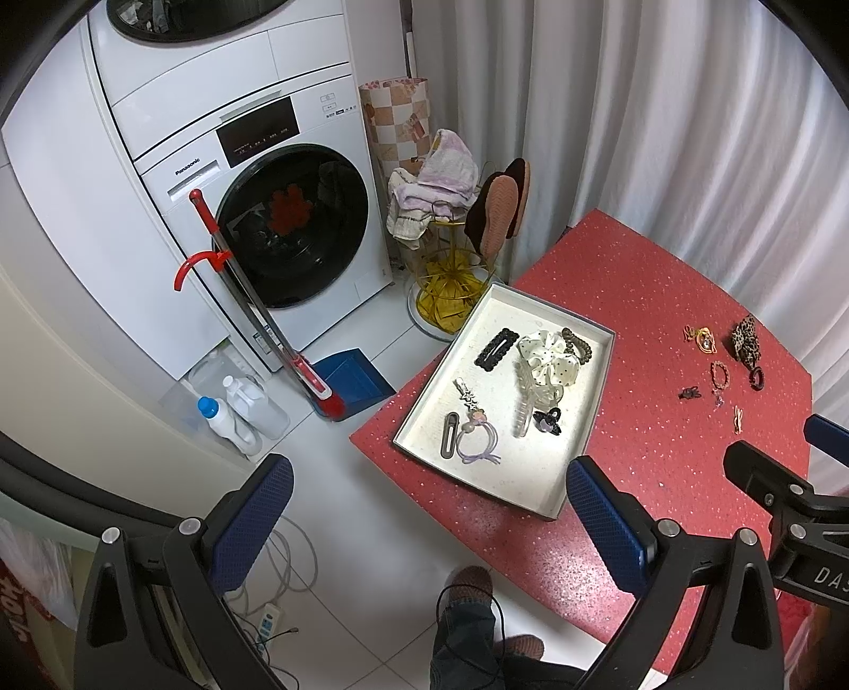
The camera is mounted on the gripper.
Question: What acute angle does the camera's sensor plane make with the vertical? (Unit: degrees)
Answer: 55

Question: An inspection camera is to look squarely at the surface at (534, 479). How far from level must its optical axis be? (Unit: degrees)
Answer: 89

